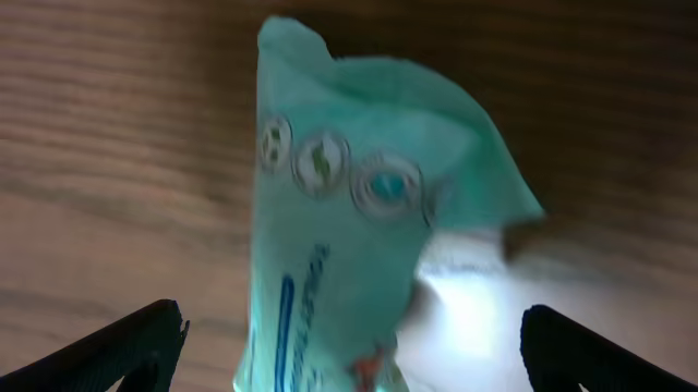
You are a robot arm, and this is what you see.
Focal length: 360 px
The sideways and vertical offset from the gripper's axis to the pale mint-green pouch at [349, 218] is 0.0 centimetres to the right and 3.7 centimetres up.
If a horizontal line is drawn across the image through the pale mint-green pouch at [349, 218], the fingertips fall below it.
